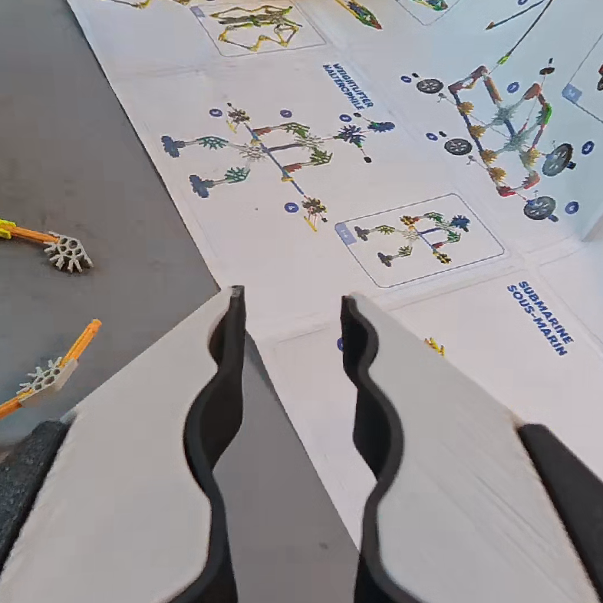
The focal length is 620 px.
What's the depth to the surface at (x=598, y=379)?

approximately 26.2 cm

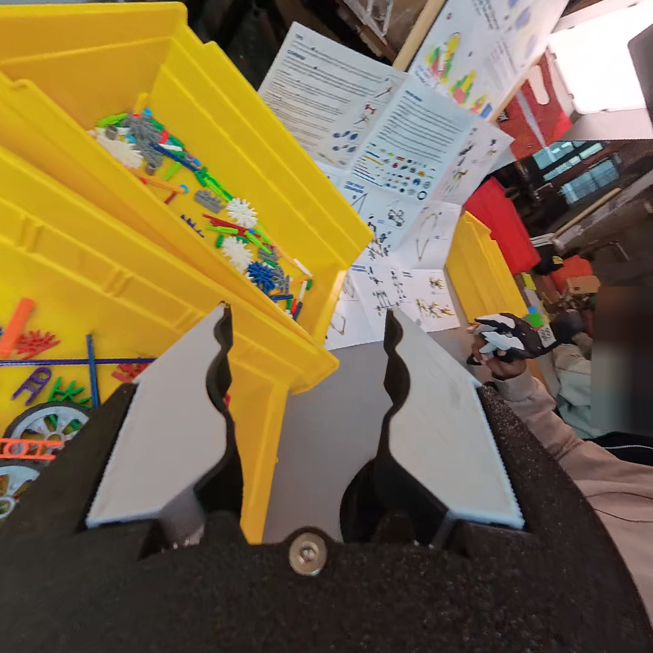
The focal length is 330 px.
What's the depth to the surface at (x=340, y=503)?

approximately 33.5 cm

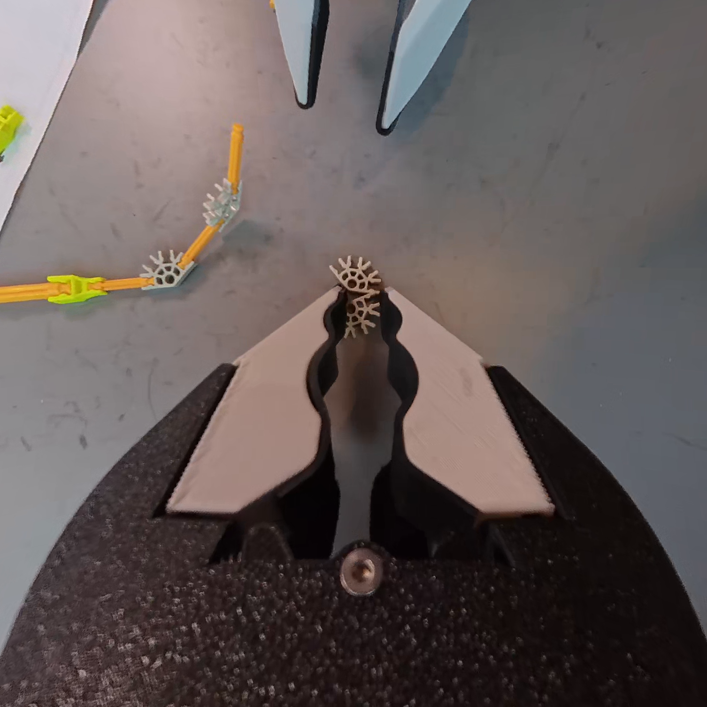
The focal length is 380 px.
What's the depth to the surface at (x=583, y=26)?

approximately 15.6 cm

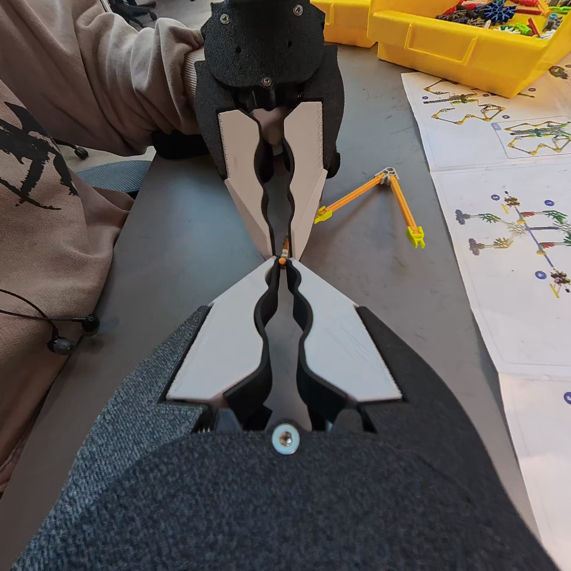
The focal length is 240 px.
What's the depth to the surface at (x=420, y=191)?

approximately 22.6 cm

